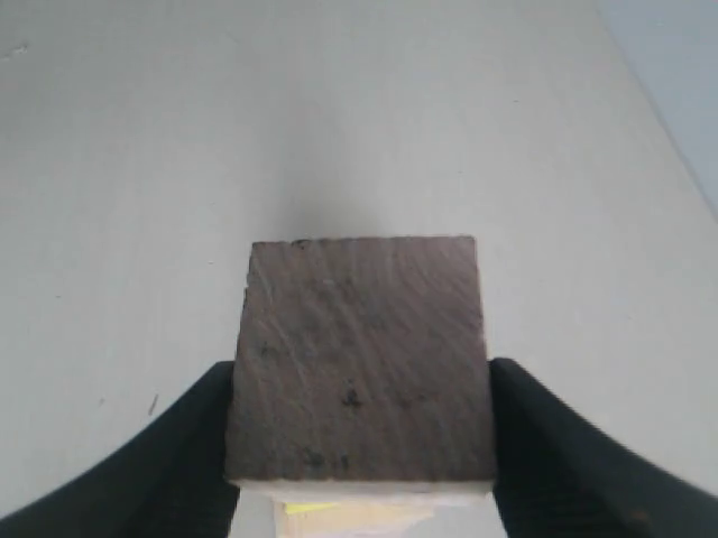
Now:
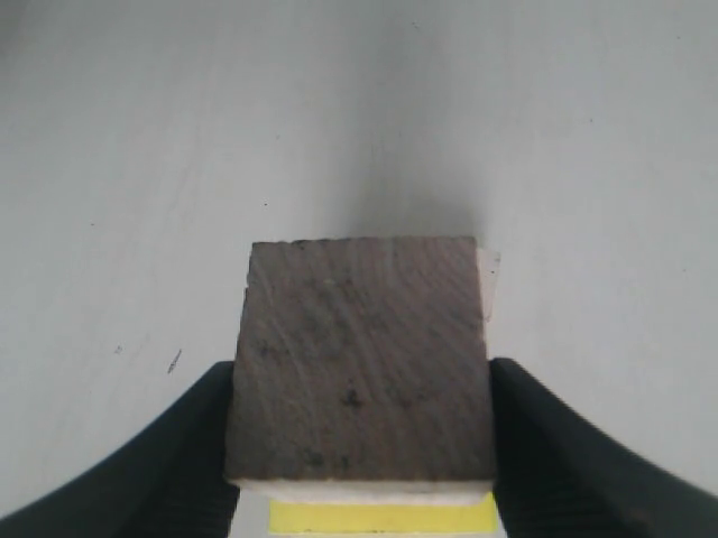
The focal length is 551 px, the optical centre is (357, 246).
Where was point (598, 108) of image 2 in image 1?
[472, 162]
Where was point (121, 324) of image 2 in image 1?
[105, 382]
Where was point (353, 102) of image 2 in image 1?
[280, 171]
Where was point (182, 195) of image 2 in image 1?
[143, 264]
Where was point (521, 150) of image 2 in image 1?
[419, 201]
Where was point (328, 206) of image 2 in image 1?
hidden
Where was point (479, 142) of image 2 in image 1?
[386, 197]
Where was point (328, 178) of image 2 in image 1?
[268, 237]
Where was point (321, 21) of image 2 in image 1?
[243, 105]
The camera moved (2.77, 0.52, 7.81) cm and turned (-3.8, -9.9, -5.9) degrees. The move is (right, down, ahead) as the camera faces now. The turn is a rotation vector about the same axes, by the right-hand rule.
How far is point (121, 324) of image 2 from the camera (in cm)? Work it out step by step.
Match in image 1: (105, 382)
Lens distortion: small
With the camera's turn undone = (105, 382) rotated by (3.8, 9.9, 5.9) degrees = (205, 317)
Disparity in x = 205 - 121 = 84 px
Pixels from centre = 205 - 357 = -152 px
Depth = (focal length * move right - pixels from centre * move ahead) / disparity = (551 * 2.77 - (-152) * 7.81) / 84 = (1526.27 - (-1187.12)) / 84 = 2713.39 / 84 = 32.3 cm
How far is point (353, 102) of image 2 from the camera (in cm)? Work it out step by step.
Match in image 1: (280, 171)
Lens distortion: small
With the camera's turn undone = (280, 171) rotated by (3.8, 9.9, 5.9) degrees = (385, 131)
Disparity in x = 385 - 353 = 32 px
Pixels from centre = 385 - 357 = 28 px
Depth = (focal length * move right - pixels from centre * move ahead) / disparity = (551 * 2.77 - 28 * 7.81) / 32 = (1526.27 - 218.68) / 32 = 1307.59 / 32 = 40.9 cm
